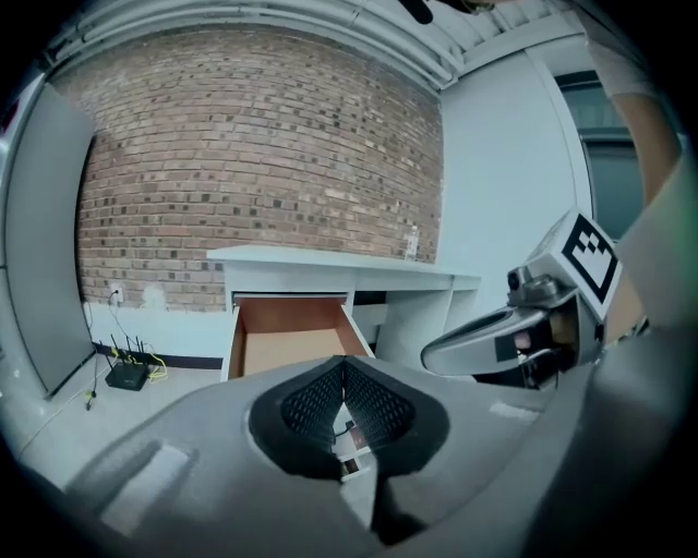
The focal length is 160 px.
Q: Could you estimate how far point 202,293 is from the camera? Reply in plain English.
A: Point 202,293 is at a depth of 71.8 centimeters.
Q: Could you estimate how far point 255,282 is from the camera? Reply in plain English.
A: Point 255,282 is at a depth of 34.6 centimeters.
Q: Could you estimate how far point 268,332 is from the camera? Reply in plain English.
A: Point 268,332 is at a depth of 42.7 centimeters.
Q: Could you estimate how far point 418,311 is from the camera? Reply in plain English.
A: Point 418,311 is at a depth of 83.7 centimeters.
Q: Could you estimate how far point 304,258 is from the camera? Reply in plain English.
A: Point 304,258 is at a depth of 32.3 centimeters.
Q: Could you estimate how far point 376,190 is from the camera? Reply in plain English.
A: Point 376,190 is at a depth of 101.1 centimeters.
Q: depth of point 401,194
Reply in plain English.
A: Point 401,194 is at a depth of 109.8 centimeters.
